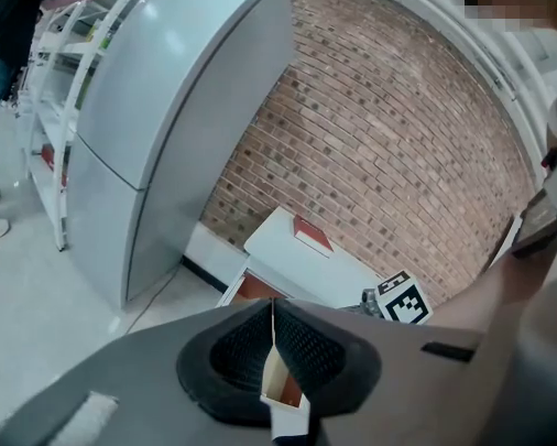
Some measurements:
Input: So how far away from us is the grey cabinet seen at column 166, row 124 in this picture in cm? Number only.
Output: 33.6
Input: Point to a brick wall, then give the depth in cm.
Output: column 388, row 147, 80.3 centimetres
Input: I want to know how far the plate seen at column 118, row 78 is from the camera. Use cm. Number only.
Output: not in this picture
